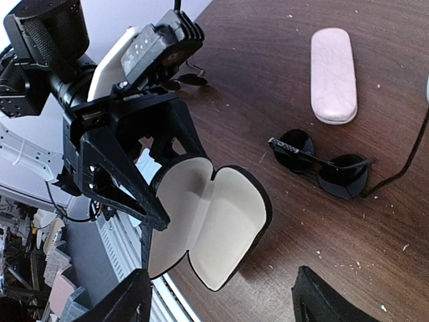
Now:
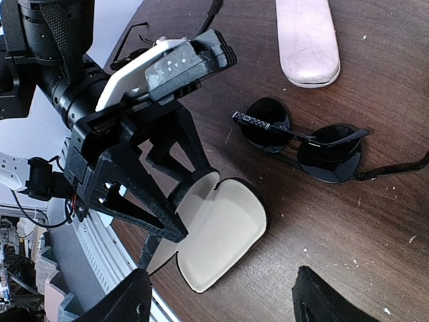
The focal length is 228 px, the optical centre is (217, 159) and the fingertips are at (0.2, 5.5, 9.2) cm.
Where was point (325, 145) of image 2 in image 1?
[340, 168]
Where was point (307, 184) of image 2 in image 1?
[324, 199]
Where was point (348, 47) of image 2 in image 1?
[365, 93]
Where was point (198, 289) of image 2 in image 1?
[213, 287]
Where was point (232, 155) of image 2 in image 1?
[264, 173]
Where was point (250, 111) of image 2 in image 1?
[282, 138]
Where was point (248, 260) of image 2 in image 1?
[269, 260]
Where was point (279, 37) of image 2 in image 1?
[312, 81]
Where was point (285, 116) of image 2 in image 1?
[311, 145]
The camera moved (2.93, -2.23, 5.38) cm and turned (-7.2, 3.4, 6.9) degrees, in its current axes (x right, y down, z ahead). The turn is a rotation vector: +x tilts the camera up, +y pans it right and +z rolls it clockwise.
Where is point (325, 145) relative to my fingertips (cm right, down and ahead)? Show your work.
Same point in image 1: (340, 168)
Lens distortion: large, but it has little effect on this depth
With the camera's turn undone = (340, 168) rotated by (7.2, -3.4, -6.9) degrees = (322, 126)
Parallax in y = 126 − 145 = -19 px
Pixels from centre = 126 − 159 = -33 px
Depth = (focal length × move down − pixels from centre × move ahead) / parallax = (228 × (-2.23) − (-33) × 5.38) / (-19) = (-508.44 − (-177.54)) / (-19) = -330.9 / (-19) = 17.4 cm
Right of the camera ≈ 8.9 cm
Down from the camera ≈ -1.2 cm
Offset = (right, down, depth) − fingertips = (8.9, -1.2, 17.4) − (0.2, 5.5, 9.2) = (8.7, -6.7, 8.2) cm
Would closing now pinch that exact spot? no
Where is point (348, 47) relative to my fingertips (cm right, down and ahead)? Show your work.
Same point in image 1: (365, 93)
Lens distortion: too large to triangulate
Estimated depth ≈ 19.7 cm
Right of the camera ≈ 14.1 cm
Down from the camera ≈ -12.1 cm
Offset = (right, down, depth) − fingertips = (14.1, -12.1, 19.7) − (0.2, 5.5, 9.2) = (13.9, -17.6, 10.5) cm
Would closing now pinch that exact spot? no
